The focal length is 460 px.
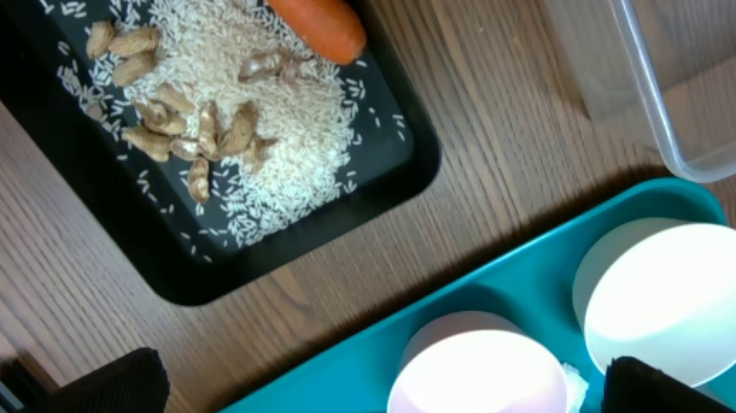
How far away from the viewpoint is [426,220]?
1.009ft

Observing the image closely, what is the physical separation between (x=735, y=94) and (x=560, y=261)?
154 mm

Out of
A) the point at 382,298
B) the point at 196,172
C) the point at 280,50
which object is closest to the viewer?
the point at 280,50

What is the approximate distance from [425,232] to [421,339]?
0.07m

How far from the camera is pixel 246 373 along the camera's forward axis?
1.121ft

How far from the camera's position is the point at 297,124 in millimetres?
276

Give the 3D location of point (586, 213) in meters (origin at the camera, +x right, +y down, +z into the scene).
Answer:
(0.140, 0.005, 0.290)

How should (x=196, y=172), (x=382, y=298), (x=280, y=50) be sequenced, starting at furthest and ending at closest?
(x=382, y=298), (x=196, y=172), (x=280, y=50)

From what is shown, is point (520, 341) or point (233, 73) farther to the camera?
point (520, 341)

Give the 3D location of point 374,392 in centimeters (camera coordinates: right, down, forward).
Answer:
(0.5, 14.0, 34.6)

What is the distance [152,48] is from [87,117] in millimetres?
59

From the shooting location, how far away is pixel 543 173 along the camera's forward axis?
0.30 meters

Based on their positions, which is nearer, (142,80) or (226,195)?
(142,80)

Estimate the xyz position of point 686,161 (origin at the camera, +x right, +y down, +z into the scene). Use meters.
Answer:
(0.142, -0.020, 0.198)

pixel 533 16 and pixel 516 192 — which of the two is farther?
pixel 516 192

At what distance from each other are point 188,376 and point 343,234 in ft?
0.56

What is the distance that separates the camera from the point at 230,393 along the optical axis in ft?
1.14

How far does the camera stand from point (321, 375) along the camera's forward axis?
0.34 meters

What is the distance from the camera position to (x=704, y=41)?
0.901 ft

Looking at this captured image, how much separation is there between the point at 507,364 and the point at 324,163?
0.642ft

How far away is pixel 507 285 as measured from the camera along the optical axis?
1.050 feet

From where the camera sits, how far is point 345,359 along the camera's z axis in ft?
1.10

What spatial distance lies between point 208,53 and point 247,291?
156mm
